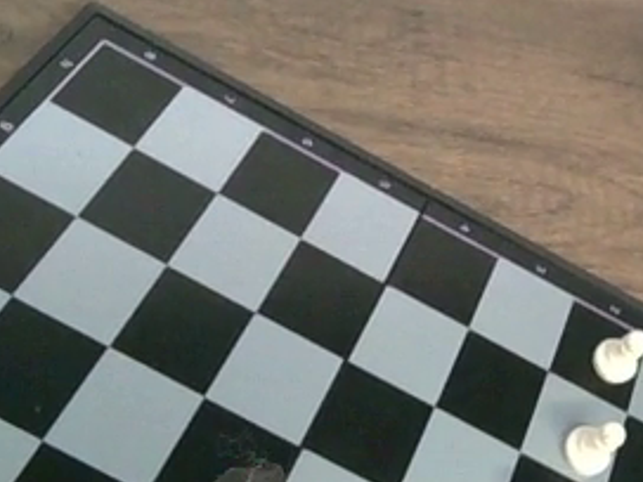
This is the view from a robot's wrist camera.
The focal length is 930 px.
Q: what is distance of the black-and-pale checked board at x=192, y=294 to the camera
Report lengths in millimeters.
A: 302 millimeters
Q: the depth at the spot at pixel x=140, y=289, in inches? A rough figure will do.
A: 12 inches
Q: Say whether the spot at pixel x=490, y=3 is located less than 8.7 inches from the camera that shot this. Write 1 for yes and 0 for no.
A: 0
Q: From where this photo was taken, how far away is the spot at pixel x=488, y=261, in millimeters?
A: 330 millimeters
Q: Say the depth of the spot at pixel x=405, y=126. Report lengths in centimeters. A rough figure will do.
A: 37 centimeters
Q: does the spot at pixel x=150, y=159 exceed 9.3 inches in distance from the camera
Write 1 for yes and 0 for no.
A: 1
